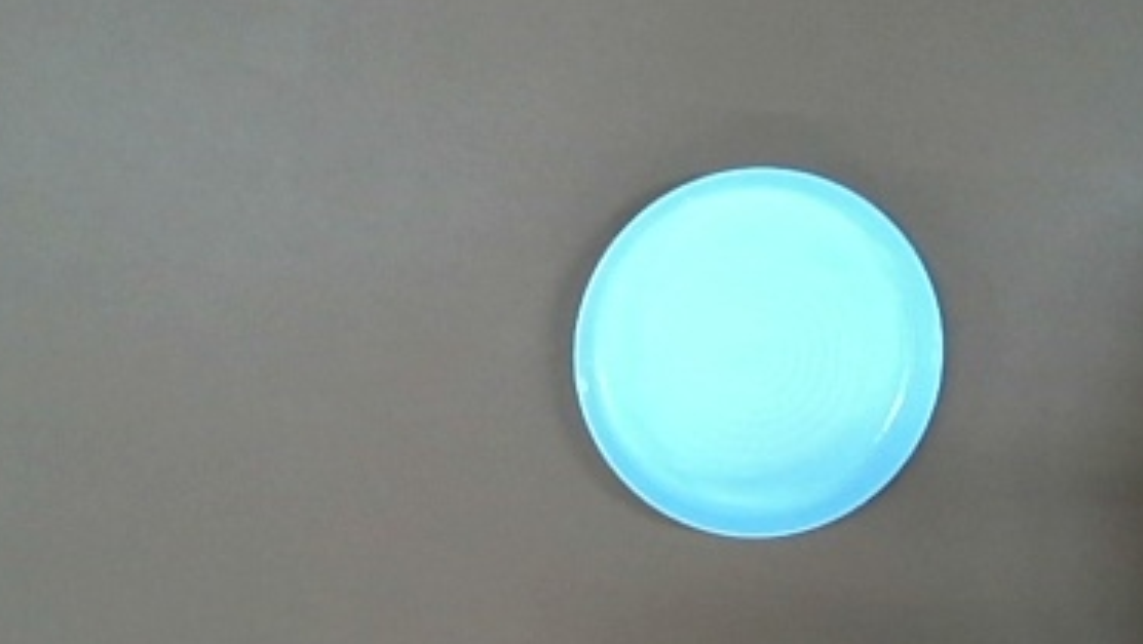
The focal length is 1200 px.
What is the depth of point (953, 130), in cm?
60.3
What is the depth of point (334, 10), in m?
0.592
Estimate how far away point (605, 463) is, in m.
0.626
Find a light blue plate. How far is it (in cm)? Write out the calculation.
Position in the image: (762, 318)
Opposite edges: (628, 483), (889, 222)
Apparent size = √((889 - 628)² + (483 - 222)²) = 369 px
Real size ≈ 18.5 cm
Distance from the camera = focal length · real size / apparent size = 1200 · 18.5 / 369 = 60.2 cm
